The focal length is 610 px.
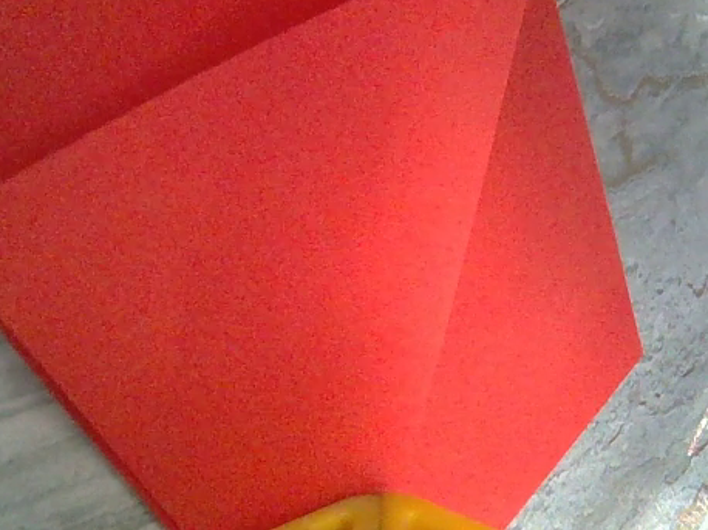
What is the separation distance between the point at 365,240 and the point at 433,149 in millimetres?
19

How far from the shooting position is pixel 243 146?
0.074 meters

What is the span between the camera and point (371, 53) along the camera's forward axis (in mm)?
84

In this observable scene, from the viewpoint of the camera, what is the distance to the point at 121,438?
0.068 m

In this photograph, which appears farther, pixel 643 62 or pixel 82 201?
pixel 643 62

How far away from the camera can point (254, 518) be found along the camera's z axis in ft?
0.258

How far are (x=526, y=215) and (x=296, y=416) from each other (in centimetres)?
5.5

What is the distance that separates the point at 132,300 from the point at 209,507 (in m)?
0.028

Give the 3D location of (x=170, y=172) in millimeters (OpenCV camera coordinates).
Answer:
(-20, -10, 68)

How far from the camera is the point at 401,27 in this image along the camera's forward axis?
87 mm

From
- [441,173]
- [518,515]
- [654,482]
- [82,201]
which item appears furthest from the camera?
[654,482]

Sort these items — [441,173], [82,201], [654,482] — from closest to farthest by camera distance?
[82,201]
[441,173]
[654,482]

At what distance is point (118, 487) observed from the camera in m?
0.069

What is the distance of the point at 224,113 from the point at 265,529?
0.176 feet

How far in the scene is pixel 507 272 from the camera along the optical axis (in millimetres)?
105

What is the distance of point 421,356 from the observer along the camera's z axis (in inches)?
3.70

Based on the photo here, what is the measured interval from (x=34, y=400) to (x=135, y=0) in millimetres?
43

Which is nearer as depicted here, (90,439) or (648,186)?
(90,439)

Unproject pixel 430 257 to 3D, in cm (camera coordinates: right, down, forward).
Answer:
(1.2, -0.1, 9.4)

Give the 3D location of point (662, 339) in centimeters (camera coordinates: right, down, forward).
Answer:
(7.4, 1.8, 14.3)

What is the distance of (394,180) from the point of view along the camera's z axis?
0.290ft

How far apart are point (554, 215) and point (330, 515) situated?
6.7 cm

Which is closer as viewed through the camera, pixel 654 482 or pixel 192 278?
pixel 192 278
